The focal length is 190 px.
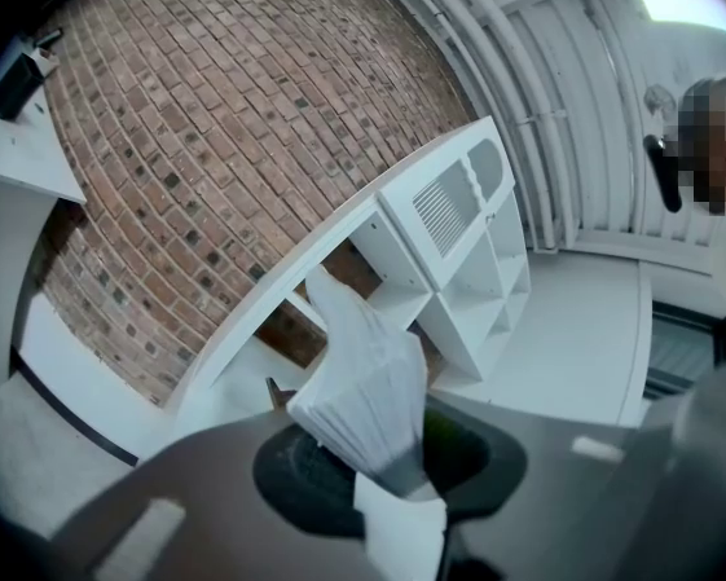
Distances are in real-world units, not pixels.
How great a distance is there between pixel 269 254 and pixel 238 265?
0.333 ft

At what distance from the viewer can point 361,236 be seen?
536 millimetres

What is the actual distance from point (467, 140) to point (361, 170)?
382mm

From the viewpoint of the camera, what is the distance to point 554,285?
3.609 feet

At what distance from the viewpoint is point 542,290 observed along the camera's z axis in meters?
1.14

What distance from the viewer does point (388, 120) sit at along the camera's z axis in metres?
0.66

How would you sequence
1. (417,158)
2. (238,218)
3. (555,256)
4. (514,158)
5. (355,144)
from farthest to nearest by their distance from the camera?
(555,256)
(514,158)
(355,144)
(238,218)
(417,158)

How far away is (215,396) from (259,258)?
409 mm

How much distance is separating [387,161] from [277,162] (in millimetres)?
421

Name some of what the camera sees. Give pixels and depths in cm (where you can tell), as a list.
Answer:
- shelf [463, 241]: 51.6 cm
- fanned page block [368, 383]

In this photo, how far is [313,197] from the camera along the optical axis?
0.61m

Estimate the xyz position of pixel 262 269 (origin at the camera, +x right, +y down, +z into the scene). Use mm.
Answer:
(-318, -65, 586)

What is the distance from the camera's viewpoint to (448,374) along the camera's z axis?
3.308 feet

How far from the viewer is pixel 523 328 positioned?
1.06 meters

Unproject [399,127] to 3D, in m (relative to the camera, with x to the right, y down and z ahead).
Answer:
(0.140, -0.707, 0.690)

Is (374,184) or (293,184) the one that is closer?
(374,184)

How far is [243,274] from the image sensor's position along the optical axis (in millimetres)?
563

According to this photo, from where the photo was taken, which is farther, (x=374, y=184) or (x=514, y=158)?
(x=514, y=158)
